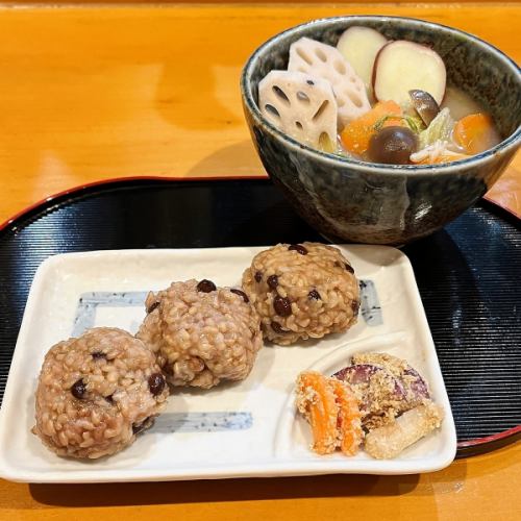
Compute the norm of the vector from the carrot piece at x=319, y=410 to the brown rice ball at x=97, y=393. 8.7 cm
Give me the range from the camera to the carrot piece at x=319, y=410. 36.6 cm
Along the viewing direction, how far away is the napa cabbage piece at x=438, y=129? 44.4 cm
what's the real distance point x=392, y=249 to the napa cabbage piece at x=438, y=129 6.4 cm
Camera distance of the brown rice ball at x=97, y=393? 35.2 cm
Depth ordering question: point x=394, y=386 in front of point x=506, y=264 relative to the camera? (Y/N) Y
